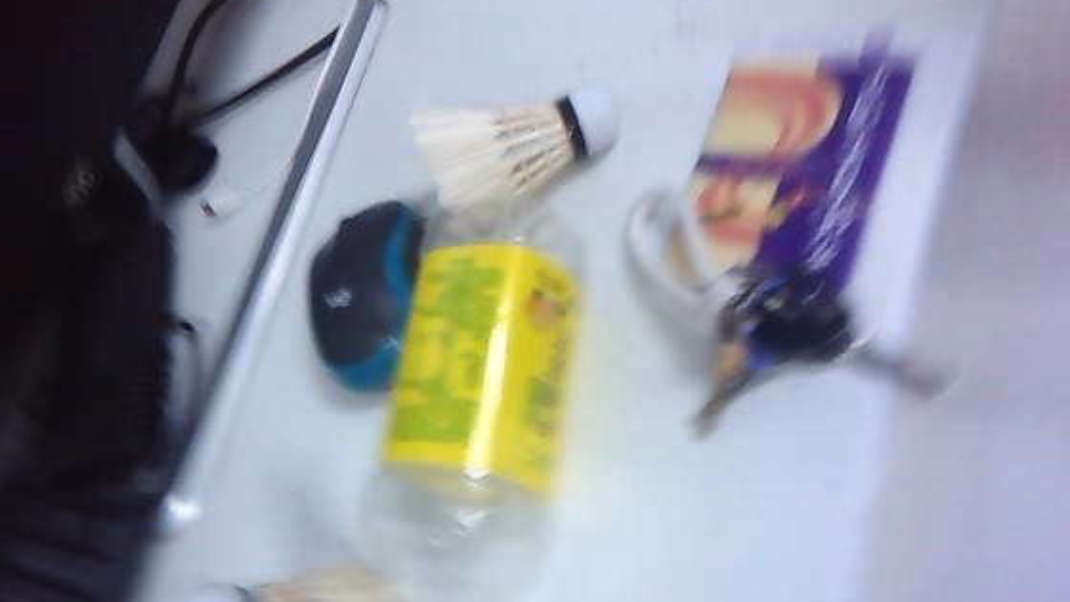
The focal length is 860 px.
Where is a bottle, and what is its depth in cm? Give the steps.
Position in the image: (455, 501)
Edge pixels: (394, 392), (560, 430)
Apparent span = sqrt((560 - 394)^2 + (430 - 392)^2) = 170 px
True span ≈ 6.1 cm
Distance from the camera = focal length * true span / apparent span = 860 * 6.1 / 170 = 30.9 cm
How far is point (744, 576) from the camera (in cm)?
28.2
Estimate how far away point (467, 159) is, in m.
0.349
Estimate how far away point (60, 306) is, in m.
0.492
